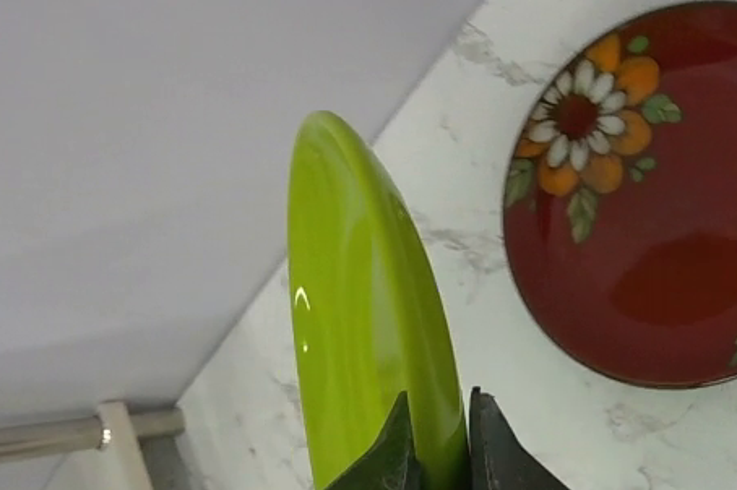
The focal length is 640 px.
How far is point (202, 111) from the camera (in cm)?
31.8
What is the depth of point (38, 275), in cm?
35.7
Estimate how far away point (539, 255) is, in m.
0.307
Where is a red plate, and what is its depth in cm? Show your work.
Position in the image: (698, 197)
Edges: (693, 2), (693, 386)
Span in the image = 386 - 2 = 384 px
Physical span ≈ 15.5 cm
Distance from the camera = focal length * physical span / span in the image = 640 * 15.5 / 384 = 25.8 cm
